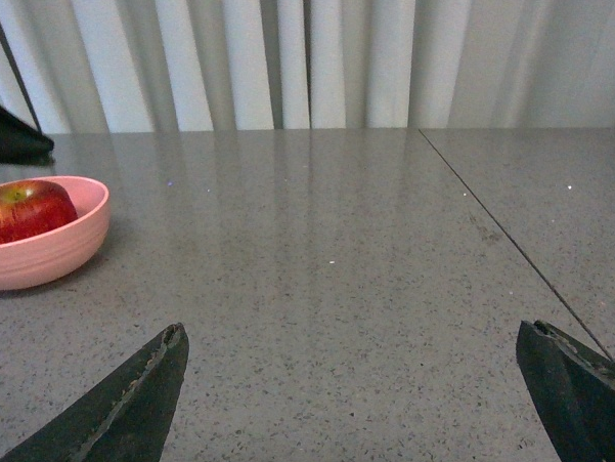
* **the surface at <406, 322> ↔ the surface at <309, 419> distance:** 10.1 centimeters.
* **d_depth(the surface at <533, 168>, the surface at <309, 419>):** 33.4 centimeters.
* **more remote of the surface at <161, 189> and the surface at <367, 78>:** The surface at <367, 78>.
